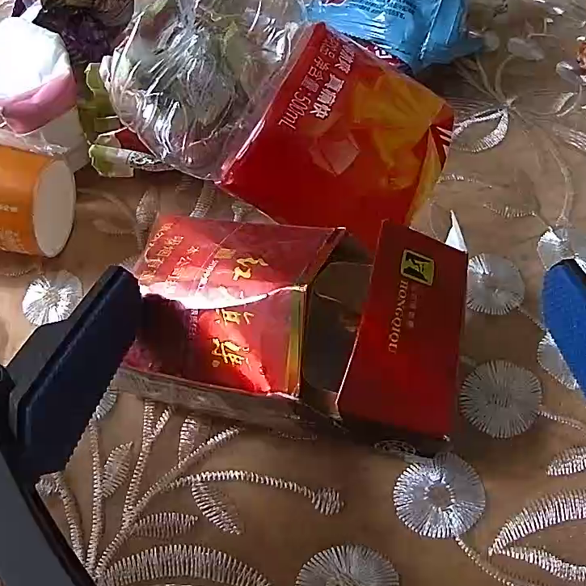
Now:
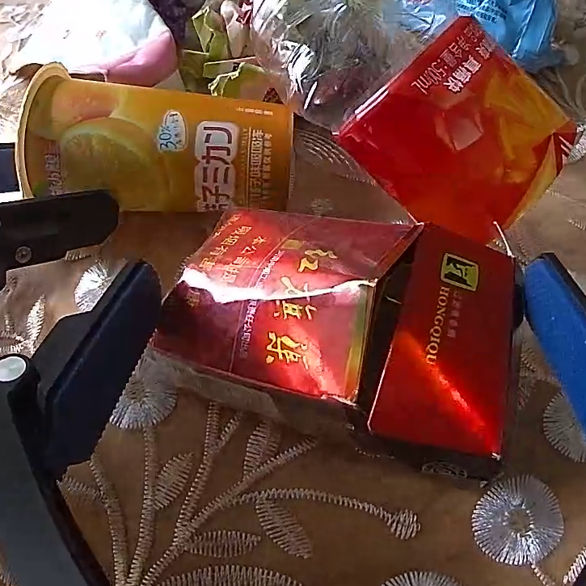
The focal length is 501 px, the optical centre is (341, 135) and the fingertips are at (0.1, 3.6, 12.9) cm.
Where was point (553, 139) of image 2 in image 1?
[432, 134]
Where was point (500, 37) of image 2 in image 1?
[408, 33]
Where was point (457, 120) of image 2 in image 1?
[332, 145]
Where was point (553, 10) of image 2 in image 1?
[463, 1]
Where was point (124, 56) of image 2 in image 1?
[25, 94]
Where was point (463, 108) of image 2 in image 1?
[335, 131]
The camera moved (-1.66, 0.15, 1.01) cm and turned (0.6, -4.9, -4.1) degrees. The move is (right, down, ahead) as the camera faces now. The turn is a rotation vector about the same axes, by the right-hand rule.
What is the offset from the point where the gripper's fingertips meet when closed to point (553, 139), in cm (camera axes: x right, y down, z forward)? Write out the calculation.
In image 1: (432, 134)
Lens distortion: too large to triangulate
Depth ≈ 14.4 cm
Right of the camera ≈ 6.5 cm
Down from the camera ≈ 0.1 cm
Offset = (right, down, depth) − fingertips = (6.5, 0.1, 14.4) − (0.1, 3.6, 12.9) = (6.4, -3.5, 1.5) cm
Between the fingers? no
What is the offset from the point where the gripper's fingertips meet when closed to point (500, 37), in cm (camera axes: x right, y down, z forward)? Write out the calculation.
In image 1: (408, 33)
Lens distortion: too large to triangulate
Depth ≈ 20.7 cm
Right of the camera ≈ 6.9 cm
Down from the camera ≈ -4.2 cm
Offset = (right, down, depth) − fingertips = (6.9, -4.2, 20.7) − (0.1, 3.6, 12.9) = (6.8, -7.8, 7.8) cm
Between the fingers? no
